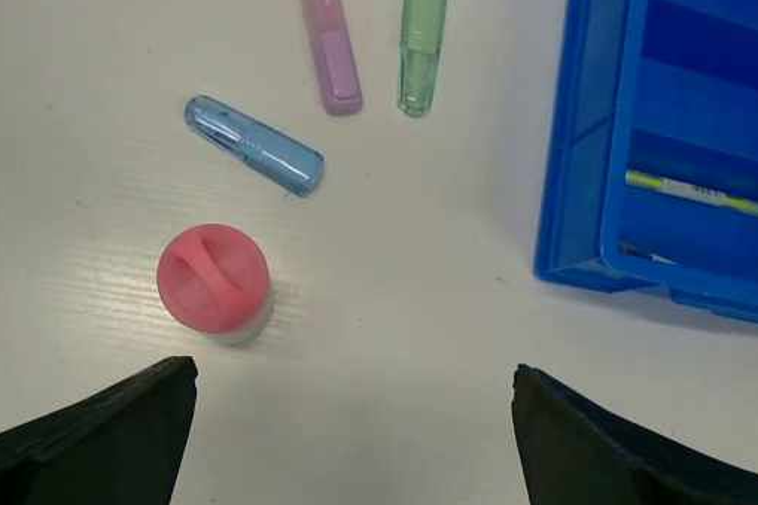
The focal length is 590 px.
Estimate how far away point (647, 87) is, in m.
0.397
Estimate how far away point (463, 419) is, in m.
0.360
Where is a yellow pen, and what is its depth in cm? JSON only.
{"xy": [702, 194], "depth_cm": 39.2}
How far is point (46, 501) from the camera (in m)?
0.084
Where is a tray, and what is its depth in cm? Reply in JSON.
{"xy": [583, 125], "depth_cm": 34.3}
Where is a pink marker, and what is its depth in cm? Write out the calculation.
Position in the image: (326, 29)
Edge pixels: (308, 33), (346, 26)
Size in pixels = sqrt((346 - 308)**2 + (33 - 26)**2) = 39 px
Physical size ~ 2.3 cm
Depth = focal length * physical size / size in pixels = 590 * 2.3 / 39 = 34.8 cm
